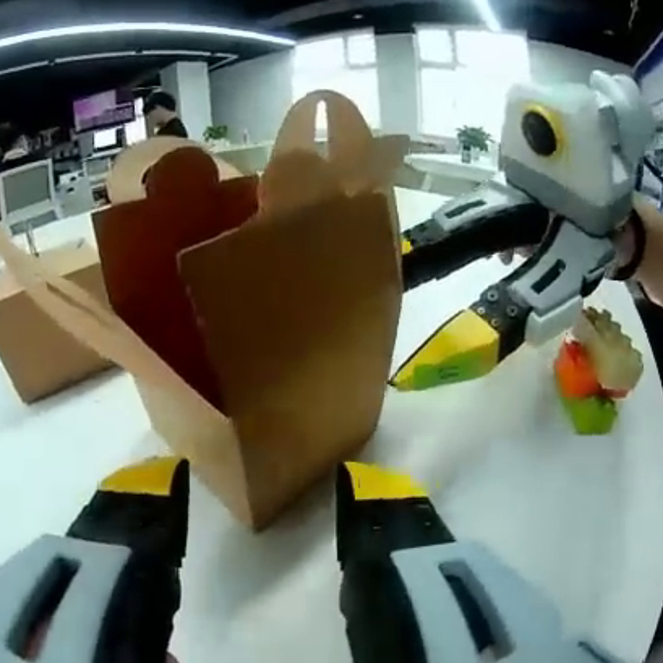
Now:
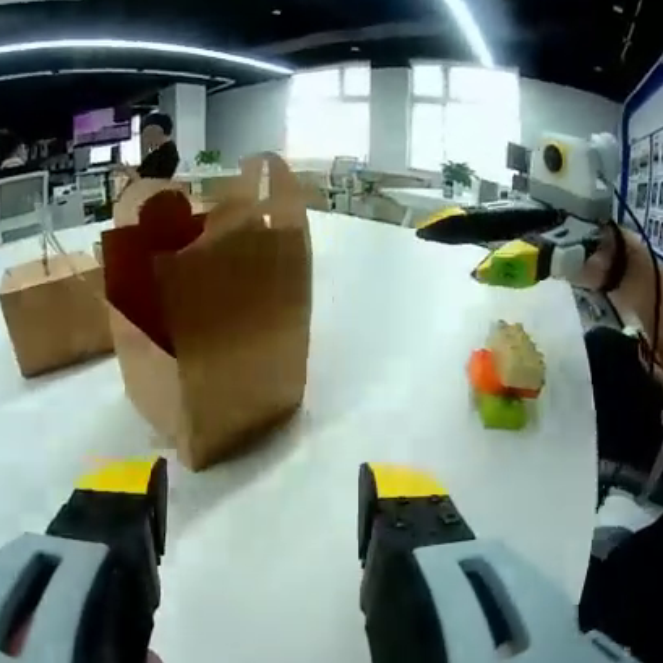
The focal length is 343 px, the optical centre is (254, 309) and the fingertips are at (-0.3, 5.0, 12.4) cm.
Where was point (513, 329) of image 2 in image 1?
[602, 319]
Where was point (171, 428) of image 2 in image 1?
[214, 478]
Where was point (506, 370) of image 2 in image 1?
[605, 369]
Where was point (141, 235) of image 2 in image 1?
[152, 214]
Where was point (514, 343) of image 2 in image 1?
[608, 336]
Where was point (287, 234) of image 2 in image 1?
[363, 201]
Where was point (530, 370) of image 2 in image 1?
[632, 368]
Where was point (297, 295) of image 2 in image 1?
[380, 279]
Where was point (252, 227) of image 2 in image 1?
[311, 194]
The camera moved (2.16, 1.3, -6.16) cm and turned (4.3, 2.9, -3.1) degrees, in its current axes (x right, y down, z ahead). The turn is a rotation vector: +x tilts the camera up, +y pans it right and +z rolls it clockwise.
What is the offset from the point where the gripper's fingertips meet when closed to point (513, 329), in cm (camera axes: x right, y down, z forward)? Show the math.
Match in image 1: (602, 319)
Lens distortion: too large to triangulate
Depth by eye: about 21.4 cm
Right of the camera: about 20.4 cm
Down from the camera: about 1.6 cm
From the fingertips = (right, down, depth) - fingertips = (20.4, 1.6, 21.4) - (-0.3, 5.0, 12.4) = (20.7, -3.4, 9.0) cm
Is that point where the fingertips would close? no
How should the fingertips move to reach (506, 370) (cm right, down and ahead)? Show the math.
Match in image 1: (605, 369)
Lens distortion: too large to triangulate
Depth by eye: about 19.0 cm
Right of the camera: about 17.7 cm
Down from the camera: about 4.3 cm
From the fingertips = (right, down, depth) - fingertips = (17.7, 4.3, 19.0) - (-0.3, 5.0, 12.4) = (18.0, -0.7, 6.6) cm
Is that point where the fingertips would close? no
